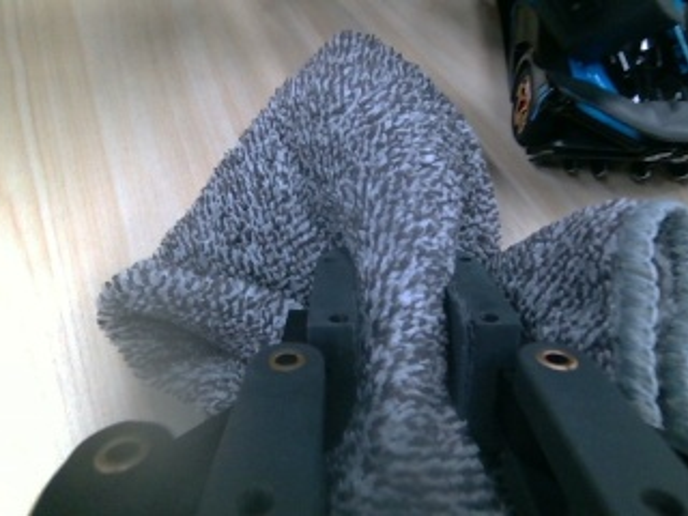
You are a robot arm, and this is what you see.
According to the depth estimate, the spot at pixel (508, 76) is 16 cm from the camera.
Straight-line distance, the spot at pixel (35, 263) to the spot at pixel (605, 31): 17 cm.
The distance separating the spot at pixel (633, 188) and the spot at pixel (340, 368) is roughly 11 cm.
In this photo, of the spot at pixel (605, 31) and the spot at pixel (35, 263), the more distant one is the spot at pixel (35, 263).
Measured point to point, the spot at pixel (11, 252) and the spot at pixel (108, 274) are 3 cm apart.
